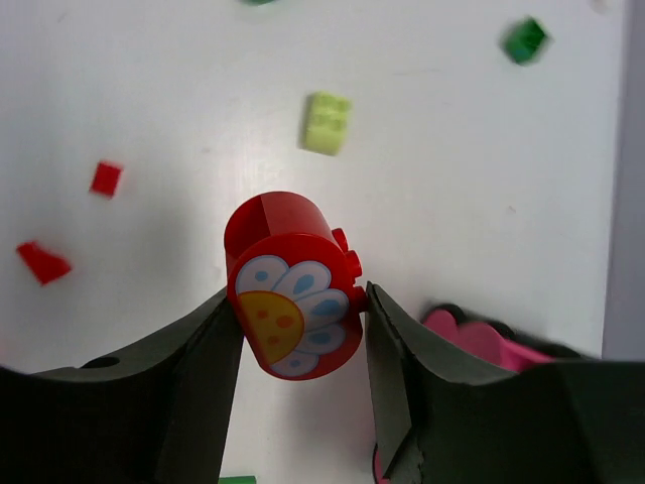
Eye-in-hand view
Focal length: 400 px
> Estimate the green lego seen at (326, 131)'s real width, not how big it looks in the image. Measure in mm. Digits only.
34
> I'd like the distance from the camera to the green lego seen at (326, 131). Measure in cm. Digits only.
33.1
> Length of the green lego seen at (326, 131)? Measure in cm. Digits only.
4.8
